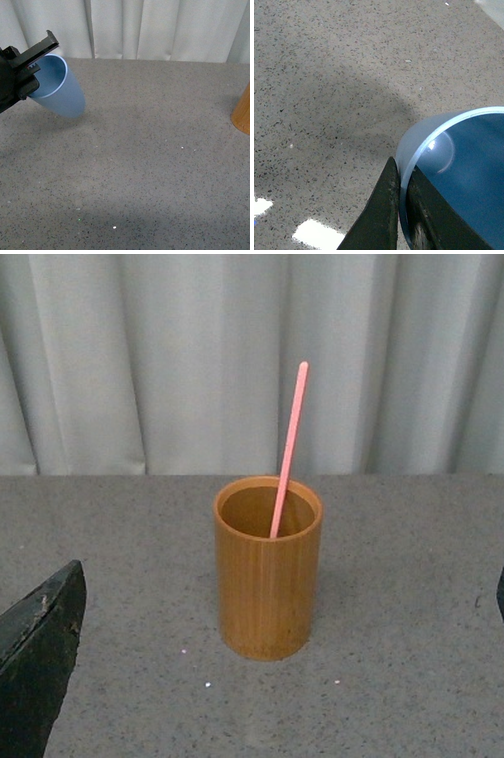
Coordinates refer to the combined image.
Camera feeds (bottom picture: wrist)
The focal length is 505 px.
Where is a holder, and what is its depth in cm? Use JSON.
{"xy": [267, 589], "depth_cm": 36.8}
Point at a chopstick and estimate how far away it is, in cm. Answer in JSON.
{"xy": [288, 449], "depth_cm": 39.9}
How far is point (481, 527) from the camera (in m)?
0.564
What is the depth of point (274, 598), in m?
0.373
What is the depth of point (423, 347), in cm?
61.1
